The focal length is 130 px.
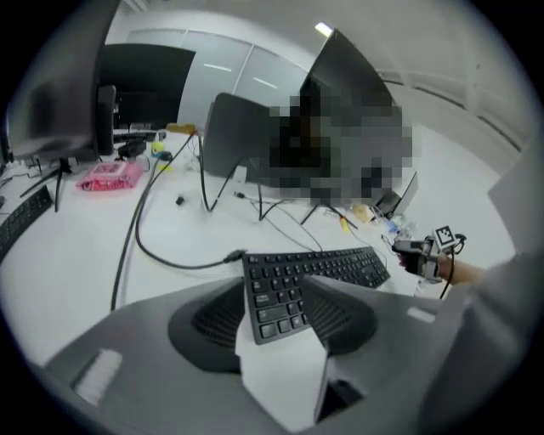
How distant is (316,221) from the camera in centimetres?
42.3

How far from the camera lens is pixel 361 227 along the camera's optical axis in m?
0.568

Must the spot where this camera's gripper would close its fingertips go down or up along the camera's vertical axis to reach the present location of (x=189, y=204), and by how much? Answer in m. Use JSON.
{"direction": "up", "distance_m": 0.079}

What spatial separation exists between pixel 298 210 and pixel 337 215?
0.677 feet

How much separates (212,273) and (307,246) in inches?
9.06

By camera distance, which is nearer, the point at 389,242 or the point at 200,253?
the point at 200,253

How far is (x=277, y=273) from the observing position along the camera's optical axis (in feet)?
0.735

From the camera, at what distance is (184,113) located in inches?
64.19

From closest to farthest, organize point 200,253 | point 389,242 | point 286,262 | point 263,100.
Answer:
point 200,253
point 286,262
point 389,242
point 263,100

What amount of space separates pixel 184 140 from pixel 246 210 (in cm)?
62.0

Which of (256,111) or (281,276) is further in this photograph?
(256,111)

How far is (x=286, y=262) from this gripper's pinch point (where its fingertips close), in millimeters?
149

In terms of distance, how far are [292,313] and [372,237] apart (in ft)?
1.916

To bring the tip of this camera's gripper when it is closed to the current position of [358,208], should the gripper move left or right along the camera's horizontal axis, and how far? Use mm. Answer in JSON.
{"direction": "right", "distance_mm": 467}

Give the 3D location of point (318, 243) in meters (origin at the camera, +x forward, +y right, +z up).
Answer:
(0.349, 0.127, -0.078)

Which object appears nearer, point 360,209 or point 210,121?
point 210,121

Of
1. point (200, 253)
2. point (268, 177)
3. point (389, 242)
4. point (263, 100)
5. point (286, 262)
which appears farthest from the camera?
point (263, 100)

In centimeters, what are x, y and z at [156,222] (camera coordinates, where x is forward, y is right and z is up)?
(20.0, -22.9, -1.2)

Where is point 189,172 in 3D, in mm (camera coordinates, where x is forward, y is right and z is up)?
(340, -255, 134)

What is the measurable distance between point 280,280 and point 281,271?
1.9 cm

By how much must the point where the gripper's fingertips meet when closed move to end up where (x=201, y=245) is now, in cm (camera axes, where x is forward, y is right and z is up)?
(11.0, -14.3, -0.2)

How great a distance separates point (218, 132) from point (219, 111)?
59mm

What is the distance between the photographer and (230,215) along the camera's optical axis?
0.296 metres

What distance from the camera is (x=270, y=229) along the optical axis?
0.315 metres

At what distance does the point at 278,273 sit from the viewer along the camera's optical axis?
22.6 cm

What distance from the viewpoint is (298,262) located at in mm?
262

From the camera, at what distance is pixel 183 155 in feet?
1.309
